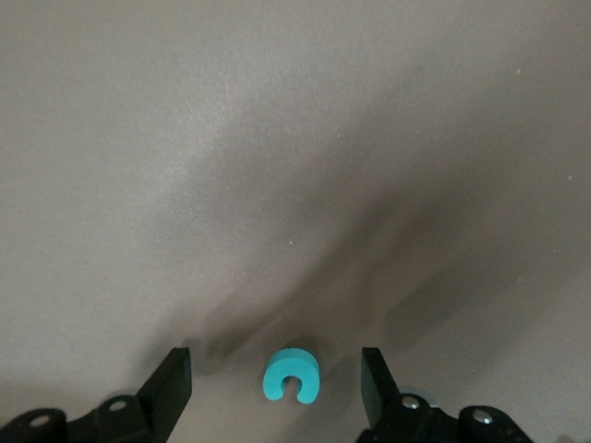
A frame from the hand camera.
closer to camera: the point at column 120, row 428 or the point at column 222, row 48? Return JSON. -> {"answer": "point at column 120, row 428"}
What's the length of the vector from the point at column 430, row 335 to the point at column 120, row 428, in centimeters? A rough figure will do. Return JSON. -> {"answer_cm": 12}
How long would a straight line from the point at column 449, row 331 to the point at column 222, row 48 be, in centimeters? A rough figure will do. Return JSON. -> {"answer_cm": 15}
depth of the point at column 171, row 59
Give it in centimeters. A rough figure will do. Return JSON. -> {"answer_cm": 14}
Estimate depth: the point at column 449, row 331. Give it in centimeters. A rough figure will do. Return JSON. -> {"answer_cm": 16}
